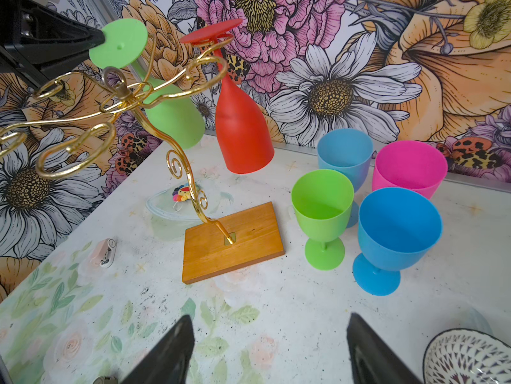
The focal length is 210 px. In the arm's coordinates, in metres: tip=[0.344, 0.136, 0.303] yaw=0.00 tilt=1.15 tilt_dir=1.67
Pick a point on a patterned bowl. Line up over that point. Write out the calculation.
Patterned bowl: pixel (466, 356)
Going straight down, the gripper lands at: (313, 367)
Offset right in the picture ≈ 0.196 m
Offset up in the picture ≈ 0.004 m
Picture right, in the arm's axes = (cos(yaw), sin(yaw)) = (cos(0.00), sin(0.00)) = (1.000, 0.000)
Picture up, in the arm's axes = (-sin(yaw), cos(yaw)) = (0.000, 1.000)
Move = offset right × picture right + offset up × picture up = 0.196 × (1.000, 0.000) + 0.004 × (0.000, 1.000) = (0.196, 0.004) m
New position = tip + move = (0.344, 0.136) + (0.196, 0.004) = (0.540, 0.140) m
Distance to move = √(0.196² + 0.004²) = 0.196 m
Lined up before moving (within 0.02 m)? 0.196 ≥ 0.02, so no
